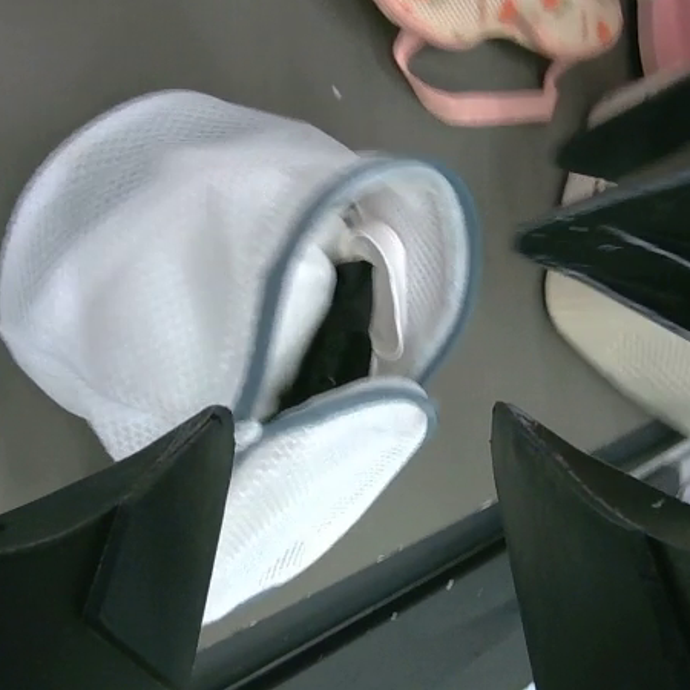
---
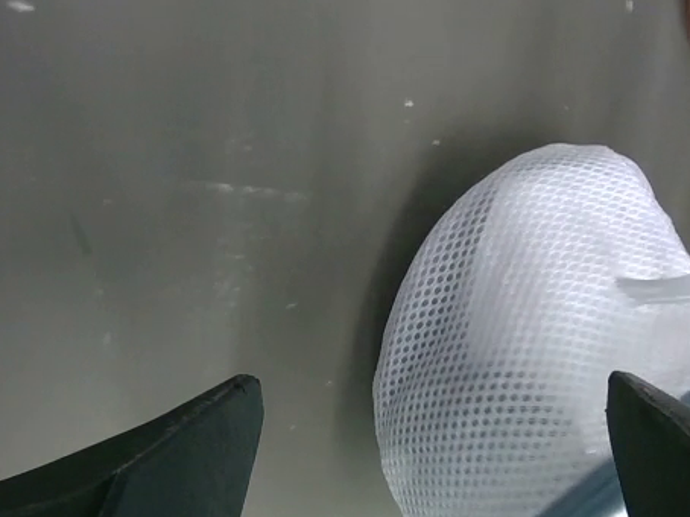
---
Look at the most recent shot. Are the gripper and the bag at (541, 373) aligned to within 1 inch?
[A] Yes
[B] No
B
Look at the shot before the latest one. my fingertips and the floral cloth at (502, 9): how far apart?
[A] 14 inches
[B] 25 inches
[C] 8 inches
A
